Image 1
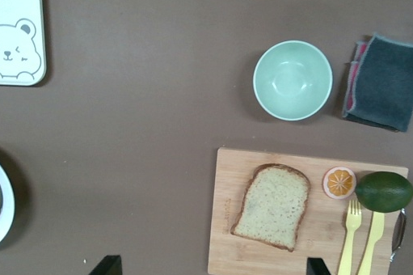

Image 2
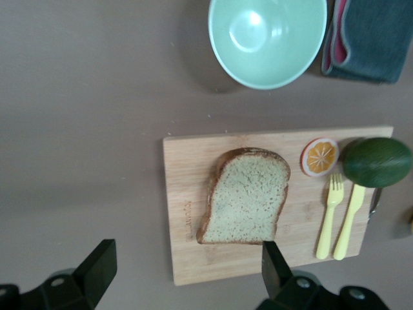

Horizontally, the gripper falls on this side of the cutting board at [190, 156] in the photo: right
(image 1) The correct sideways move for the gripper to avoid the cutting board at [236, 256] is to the left.
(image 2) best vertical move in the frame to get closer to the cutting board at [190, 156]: up
